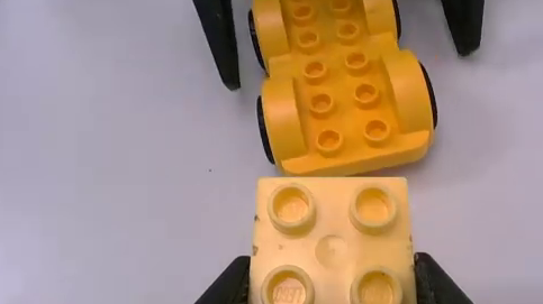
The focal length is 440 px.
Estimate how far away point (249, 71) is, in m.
0.199
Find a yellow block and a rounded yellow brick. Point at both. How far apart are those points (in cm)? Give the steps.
Yellow block: at (333, 298), depth ≈ 8.3 cm
Rounded yellow brick: at (288, 289), depth ≈ 8.3 cm
Offset across the image ≈ 0.9 cm
Depth offset = 8.3 − 8.3 = 0.0 cm
Straight-line distance = √(offset across the image² + depth offset²) = √(0.9² + 0.0²) = 0.9 cm
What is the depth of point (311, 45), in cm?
16.9
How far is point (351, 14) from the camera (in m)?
0.179
